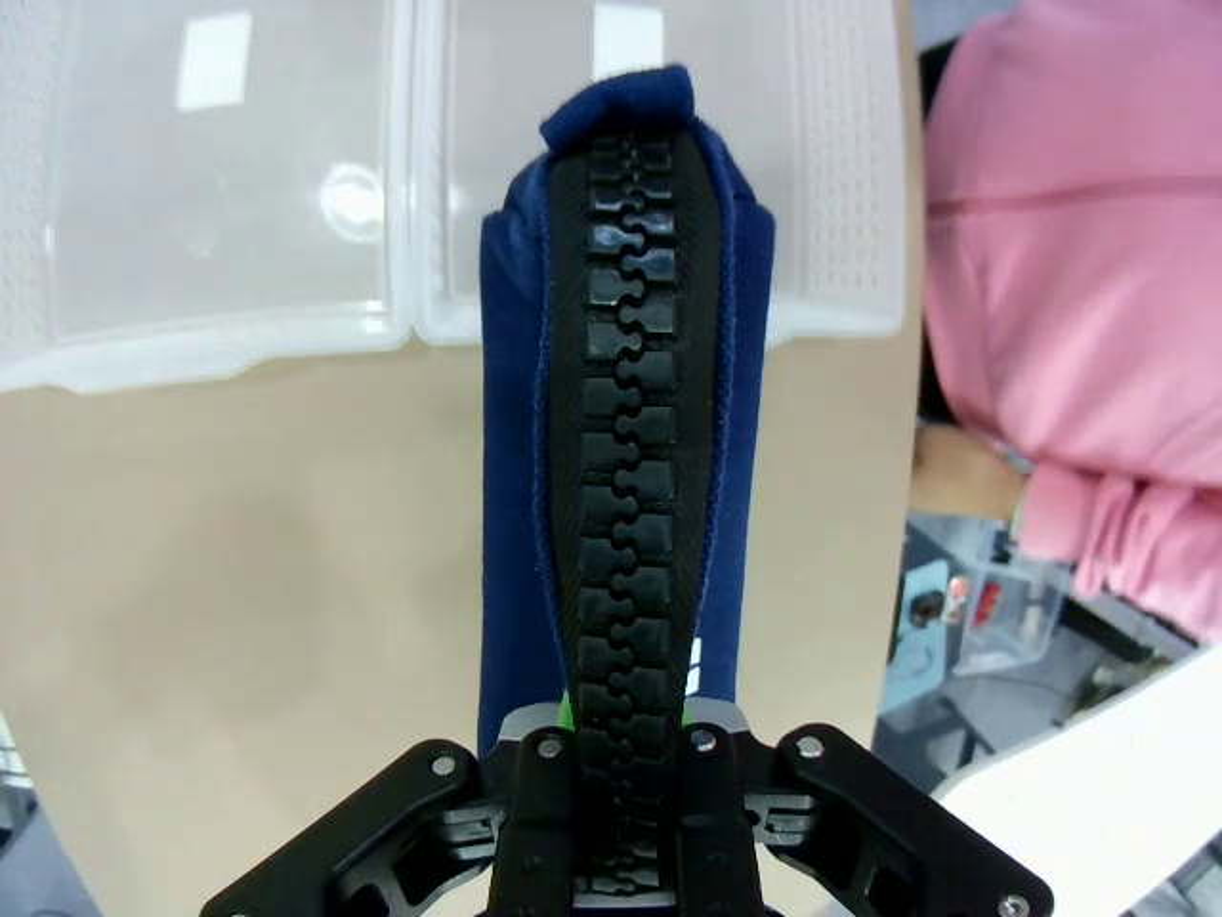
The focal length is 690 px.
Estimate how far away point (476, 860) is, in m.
0.102
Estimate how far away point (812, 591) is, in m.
0.408
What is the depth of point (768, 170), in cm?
33.7
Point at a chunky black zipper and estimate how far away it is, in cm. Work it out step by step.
Location: (634, 253)
Endpoints: (551, 512), (706, 513)
Size in the image = √((706 − 551)² + (513 − 512)²) = 155 px
Actual size ≈ 2.1 cm
Distance = focal length × actual size / size in the image = 690 × 2.1 / 155 = 9.3 cm
